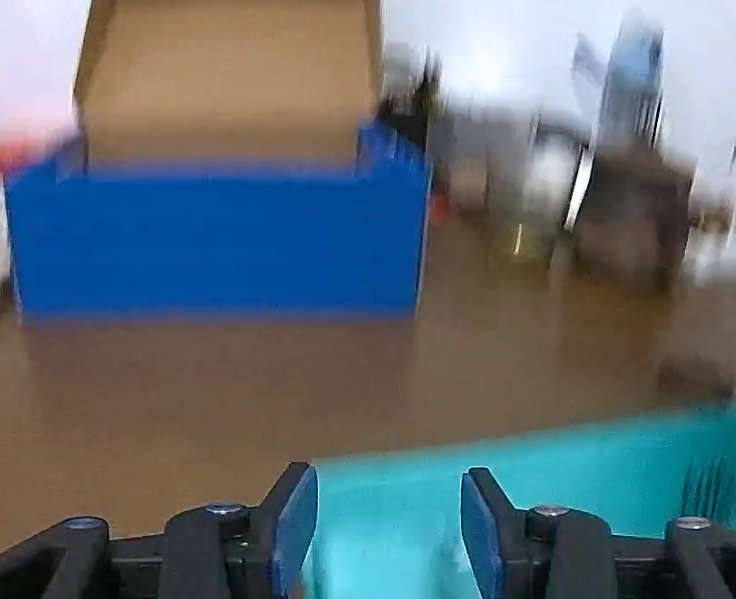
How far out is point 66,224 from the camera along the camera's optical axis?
40.6 centimetres

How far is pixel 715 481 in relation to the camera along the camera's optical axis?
26.0cm

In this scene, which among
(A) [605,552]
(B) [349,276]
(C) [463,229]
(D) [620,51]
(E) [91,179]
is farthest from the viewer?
(D) [620,51]

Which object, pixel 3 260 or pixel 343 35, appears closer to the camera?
pixel 3 260

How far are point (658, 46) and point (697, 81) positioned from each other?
0.410 ft

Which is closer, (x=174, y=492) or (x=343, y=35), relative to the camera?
(x=174, y=492)

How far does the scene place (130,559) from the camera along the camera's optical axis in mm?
89

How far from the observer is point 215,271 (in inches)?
17.26

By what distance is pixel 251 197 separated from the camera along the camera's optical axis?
1.381 ft

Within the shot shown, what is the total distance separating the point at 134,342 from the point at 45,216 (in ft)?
0.353

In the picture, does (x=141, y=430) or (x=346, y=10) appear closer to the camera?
(x=141, y=430)

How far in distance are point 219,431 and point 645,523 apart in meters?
0.211

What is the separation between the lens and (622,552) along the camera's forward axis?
3.52 inches

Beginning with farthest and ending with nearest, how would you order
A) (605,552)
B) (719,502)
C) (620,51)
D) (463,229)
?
(620,51)
(463,229)
(719,502)
(605,552)

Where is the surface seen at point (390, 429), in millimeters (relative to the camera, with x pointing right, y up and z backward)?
(12, -68, -339)

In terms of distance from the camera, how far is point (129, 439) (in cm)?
31.3

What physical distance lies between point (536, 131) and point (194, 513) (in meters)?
0.754

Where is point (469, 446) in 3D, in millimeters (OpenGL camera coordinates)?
(52, -76, -328)

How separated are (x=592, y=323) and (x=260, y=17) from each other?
19.12 inches

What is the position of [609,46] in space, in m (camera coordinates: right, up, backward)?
(0.315, 0.336, -0.774)

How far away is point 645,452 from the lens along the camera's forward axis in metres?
0.250

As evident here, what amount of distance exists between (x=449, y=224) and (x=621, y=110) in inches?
12.69

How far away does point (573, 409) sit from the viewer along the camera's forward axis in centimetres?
36.4
